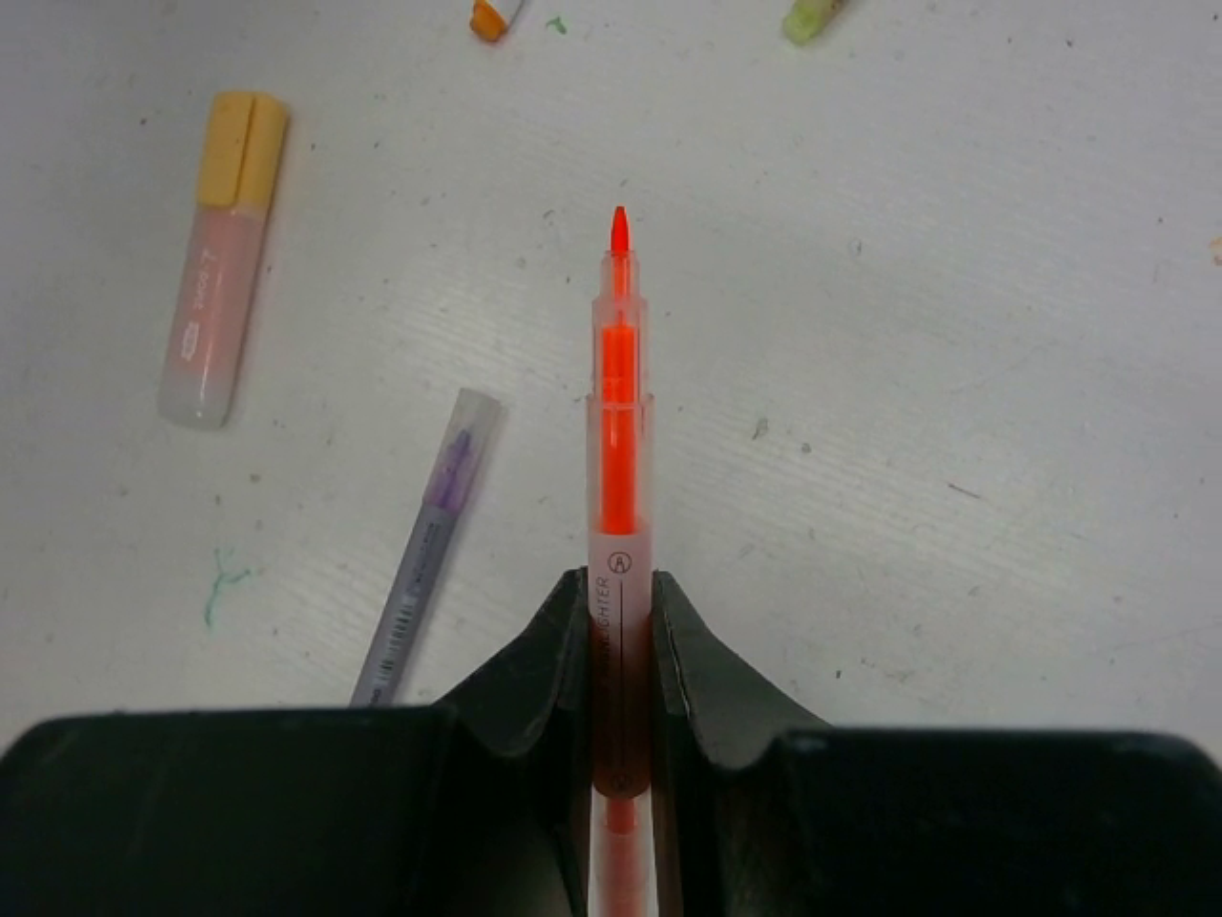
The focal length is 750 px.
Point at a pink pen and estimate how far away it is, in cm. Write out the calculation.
Location: (239, 163)
Edges: (189, 424), (253, 92)
Span in pixels = √((253 - 189)² + (424 - 92)²) = 338 px
Physical span ≈ 11.6 cm
Distance = focal length × physical span / span in pixels = 750 × 11.6 / 338 = 25.7 cm
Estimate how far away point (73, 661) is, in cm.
25.7
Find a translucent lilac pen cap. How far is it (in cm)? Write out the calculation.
Location: (472, 421)
Edges: (443, 507), (482, 393)
Span in pixels = √((482 - 443)² + (507 - 393)²) = 120 px
Physical span ≈ 3.9 cm
Distance = focal length × physical span / span in pixels = 750 × 3.9 / 120 = 24.4 cm
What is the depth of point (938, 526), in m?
0.224
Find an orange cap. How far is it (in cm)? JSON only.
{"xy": [485, 29], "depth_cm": 25.7}
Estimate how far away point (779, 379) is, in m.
0.235
